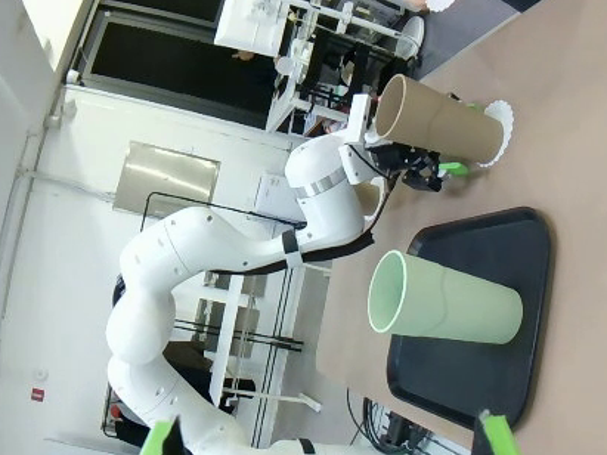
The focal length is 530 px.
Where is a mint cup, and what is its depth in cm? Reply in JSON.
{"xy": [420, 299], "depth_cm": 51.0}
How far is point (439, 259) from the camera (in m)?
0.770
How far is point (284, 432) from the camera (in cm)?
409.9
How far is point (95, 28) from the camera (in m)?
4.354
